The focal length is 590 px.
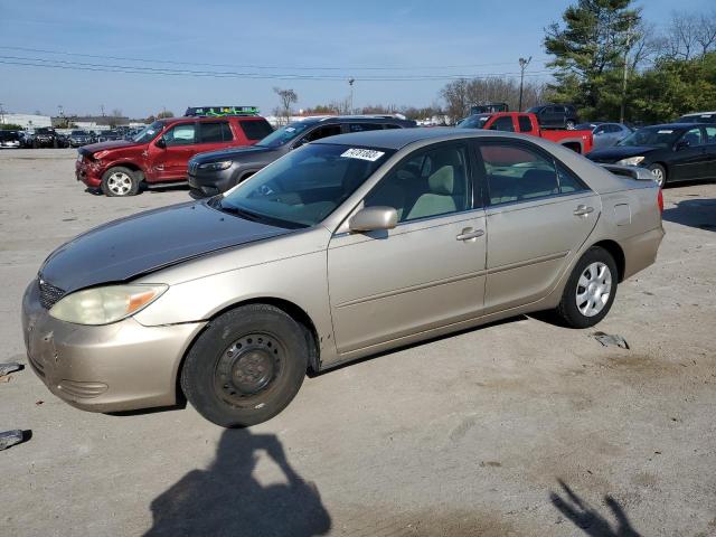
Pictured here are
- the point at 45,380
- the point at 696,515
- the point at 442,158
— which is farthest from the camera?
the point at 442,158

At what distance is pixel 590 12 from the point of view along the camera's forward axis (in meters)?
47.8

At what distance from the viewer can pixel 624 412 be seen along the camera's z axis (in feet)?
11.7

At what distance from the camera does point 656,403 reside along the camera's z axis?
3.67 m

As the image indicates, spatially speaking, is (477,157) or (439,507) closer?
(439,507)

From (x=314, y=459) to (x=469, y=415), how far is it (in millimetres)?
992

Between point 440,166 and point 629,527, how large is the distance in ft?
8.03

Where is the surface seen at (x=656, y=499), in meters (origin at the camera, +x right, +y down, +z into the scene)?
(1.39, 1.08, 2.77)

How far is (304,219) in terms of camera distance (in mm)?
3676

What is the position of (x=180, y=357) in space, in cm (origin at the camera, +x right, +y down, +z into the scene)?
(-92, 46, 306)

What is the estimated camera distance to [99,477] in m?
2.94

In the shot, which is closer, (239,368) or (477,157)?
(239,368)

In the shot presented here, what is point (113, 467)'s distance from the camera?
3.02 metres

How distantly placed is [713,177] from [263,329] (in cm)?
1305

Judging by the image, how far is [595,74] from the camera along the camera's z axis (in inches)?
1816

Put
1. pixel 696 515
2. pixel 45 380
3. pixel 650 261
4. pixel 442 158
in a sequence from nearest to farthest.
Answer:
pixel 696 515
pixel 45 380
pixel 442 158
pixel 650 261

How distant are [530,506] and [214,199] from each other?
123 inches

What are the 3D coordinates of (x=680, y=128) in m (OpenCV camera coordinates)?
(7.12, -3.10, 13.09)

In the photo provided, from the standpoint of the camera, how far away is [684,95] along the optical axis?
37281 mm

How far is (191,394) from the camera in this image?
3143mm

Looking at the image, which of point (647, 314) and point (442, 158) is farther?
point (647, 314)

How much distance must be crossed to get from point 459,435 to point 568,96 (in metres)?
47.9

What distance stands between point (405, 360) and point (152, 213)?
2160 mm
